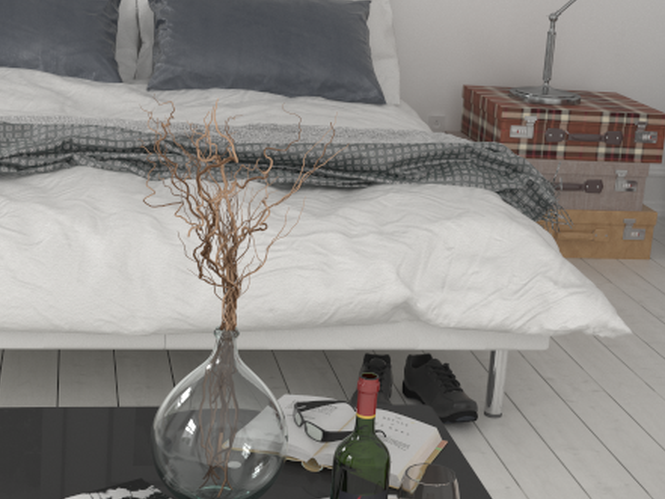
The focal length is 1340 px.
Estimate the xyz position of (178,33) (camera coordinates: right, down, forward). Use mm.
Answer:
(-524, -735, 4544)

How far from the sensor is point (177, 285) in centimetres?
297

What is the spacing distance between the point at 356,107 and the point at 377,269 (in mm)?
1582

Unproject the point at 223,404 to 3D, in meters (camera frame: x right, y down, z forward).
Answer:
(-0.16, 0.23, 2.01)

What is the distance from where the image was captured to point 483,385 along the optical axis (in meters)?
3.59

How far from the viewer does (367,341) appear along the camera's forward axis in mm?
3170

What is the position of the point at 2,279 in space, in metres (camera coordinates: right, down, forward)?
(-0.71, 0.06, 2.89)

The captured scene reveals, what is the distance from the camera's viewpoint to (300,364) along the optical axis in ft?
12.0

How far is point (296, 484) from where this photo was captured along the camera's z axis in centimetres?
220

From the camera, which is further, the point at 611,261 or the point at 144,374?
the point at 611,261

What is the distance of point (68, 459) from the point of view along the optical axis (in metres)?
2.24

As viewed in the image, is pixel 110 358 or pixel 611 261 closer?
pixel 110 358

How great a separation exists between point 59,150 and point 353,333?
0.88 meters

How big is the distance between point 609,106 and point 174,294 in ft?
8.19

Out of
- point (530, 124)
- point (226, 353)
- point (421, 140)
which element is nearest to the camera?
point (226, 353)

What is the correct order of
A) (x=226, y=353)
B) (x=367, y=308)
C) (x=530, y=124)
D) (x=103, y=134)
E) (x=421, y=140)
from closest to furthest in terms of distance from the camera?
(x=226, y=353) < (x=367, y=308) < (x=103, y=134) < (x=421, y=140) < (x=530, y=124)

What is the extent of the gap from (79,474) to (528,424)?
1.47 metres

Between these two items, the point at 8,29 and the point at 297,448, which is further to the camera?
the point at 8,29

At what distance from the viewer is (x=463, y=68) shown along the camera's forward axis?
540 centimetres

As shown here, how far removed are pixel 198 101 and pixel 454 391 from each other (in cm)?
159

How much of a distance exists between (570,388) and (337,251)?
92 cm

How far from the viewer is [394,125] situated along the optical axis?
425 centimetres

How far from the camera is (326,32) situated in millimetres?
4649
